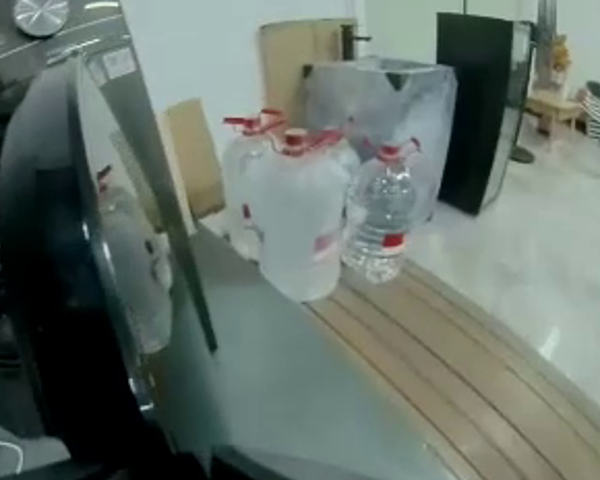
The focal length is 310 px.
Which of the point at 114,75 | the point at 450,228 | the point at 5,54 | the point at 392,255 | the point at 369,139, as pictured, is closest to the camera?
the point at 5,54

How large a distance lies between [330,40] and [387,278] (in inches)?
43.79

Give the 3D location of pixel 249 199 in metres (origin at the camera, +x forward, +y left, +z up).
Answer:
(1.001, 0.155, 0.130)

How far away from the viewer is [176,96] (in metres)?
1.15

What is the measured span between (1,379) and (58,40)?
62.7cm

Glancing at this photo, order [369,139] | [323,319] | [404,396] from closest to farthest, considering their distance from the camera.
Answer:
[404,396]
[323,319]
[369,139]

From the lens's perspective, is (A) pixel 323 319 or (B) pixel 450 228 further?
(B) pixel 450 228

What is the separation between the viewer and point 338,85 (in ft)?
4.48

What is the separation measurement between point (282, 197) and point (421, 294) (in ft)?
2.16

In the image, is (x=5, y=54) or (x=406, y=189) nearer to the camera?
(x=5, y=54)

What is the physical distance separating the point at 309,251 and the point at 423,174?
33.58 inches

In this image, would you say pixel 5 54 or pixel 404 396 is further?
pixel 404 396

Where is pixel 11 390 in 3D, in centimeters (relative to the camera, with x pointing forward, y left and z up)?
(40.1, 57.2, -30.5)

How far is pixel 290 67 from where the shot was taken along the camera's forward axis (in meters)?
1.42

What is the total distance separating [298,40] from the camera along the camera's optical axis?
4.534ft

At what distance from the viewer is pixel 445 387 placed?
0.89 metres

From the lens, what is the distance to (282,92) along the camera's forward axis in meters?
1.45

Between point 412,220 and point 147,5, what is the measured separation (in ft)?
3.94

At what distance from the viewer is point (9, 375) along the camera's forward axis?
0.39 meters

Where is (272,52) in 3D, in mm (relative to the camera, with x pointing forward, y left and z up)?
(1329, 72, 817)

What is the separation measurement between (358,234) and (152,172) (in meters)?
0.86

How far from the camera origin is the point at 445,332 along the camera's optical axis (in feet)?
3.48

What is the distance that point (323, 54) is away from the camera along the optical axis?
148.4 cm
